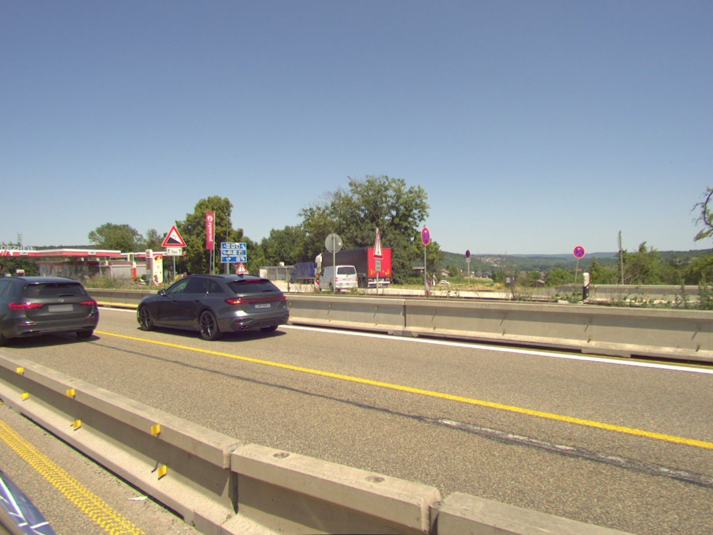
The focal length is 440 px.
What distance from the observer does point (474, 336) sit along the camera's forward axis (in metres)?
8.90

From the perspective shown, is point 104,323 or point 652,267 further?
point 652,267

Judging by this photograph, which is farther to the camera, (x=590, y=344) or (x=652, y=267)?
(x=652, y=267)

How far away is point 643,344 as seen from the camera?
7.21 metres

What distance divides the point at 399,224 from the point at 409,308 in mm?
51401

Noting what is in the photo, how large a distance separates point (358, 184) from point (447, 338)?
178 feet

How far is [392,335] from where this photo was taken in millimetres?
10087

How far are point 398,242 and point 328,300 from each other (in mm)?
46614

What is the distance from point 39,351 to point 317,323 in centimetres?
593

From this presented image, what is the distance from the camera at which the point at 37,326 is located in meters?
8.51

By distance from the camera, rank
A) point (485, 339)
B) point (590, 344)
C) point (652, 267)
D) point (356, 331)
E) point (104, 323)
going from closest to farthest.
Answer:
point (590, 344) < point (485, 339) < point (104, 323) < point (356, 331) < point (652, 267)

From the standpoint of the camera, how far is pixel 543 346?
27.1ft

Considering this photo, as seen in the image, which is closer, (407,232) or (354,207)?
(354,207)

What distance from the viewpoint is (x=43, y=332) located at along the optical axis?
851 cm

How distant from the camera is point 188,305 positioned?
10.3 meters

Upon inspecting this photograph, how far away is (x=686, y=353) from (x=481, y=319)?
330cm

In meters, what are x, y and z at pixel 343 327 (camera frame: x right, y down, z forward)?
(-0.31, 1.45, 11.01)

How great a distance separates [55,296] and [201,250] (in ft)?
150

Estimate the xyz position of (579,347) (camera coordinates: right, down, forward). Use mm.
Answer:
(3860, 1349, 7699)

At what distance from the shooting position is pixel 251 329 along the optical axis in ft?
29.7

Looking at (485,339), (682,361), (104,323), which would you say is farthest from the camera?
(104,323)

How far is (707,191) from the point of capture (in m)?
35.9

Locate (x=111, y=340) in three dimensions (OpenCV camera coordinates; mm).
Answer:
(-5647, 1631, 10237)
